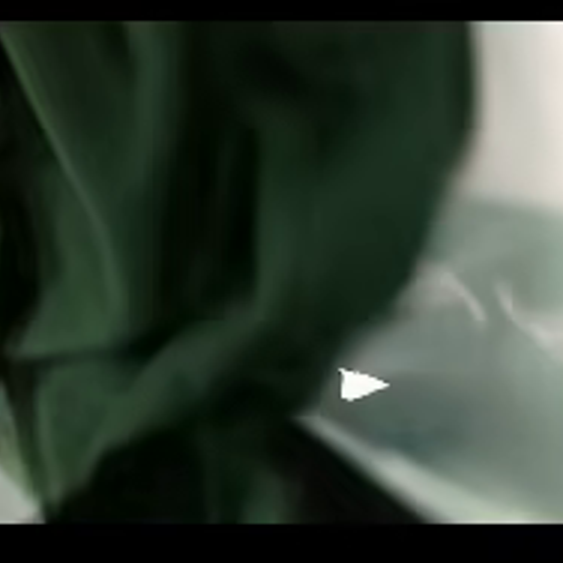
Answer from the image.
1. Say the depth of pixel (459,187).
12.0 cm
2. distance from pixel (459,187) to pixel (510,432)?
4.7 cm
3. What distance is pixel (450,193) from the camera at?
12.1 cm
4. Tell me which of pixel (534,181) and pixel (474,456) sits nearer to the lens.
pixel (534,181)
5. Camera distance of pixel (495,381)?
12.8 cm
6. How far into the scene is pixel (510,432), counting from the camera?
13.0 cm
